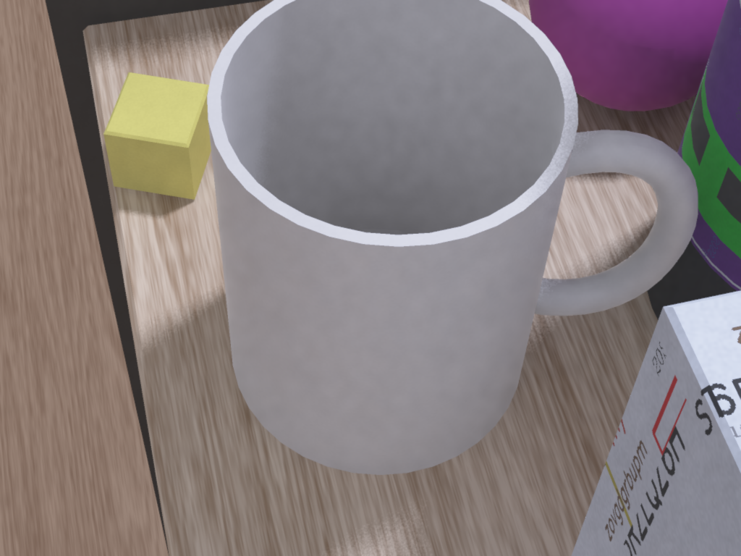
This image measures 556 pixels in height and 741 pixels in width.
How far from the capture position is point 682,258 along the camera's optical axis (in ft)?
1.192

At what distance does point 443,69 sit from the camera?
1.120 feet

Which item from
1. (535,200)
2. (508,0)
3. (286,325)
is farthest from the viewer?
(508,0)

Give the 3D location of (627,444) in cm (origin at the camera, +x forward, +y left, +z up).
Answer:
(18.5, -3.5, -2.3)

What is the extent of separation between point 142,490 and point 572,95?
35.02 inches

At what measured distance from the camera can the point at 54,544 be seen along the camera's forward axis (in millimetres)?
1099

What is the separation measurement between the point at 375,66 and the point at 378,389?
8.4 cm

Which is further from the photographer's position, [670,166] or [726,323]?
[670,166]

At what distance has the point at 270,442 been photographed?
0.362 metres

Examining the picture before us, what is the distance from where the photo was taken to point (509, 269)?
0.298 m

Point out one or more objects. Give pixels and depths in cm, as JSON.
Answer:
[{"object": "mug", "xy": [398, 161], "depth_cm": 37.5}]

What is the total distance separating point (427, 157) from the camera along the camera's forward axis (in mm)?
371

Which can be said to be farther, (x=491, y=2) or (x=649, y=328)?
(x=649, y=328)

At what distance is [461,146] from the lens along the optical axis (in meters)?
0.360

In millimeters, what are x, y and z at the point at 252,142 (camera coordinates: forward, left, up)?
(339, 30, 34)

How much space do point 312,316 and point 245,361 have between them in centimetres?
5.1

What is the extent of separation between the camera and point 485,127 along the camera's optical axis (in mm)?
348

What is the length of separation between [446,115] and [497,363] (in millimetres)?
68
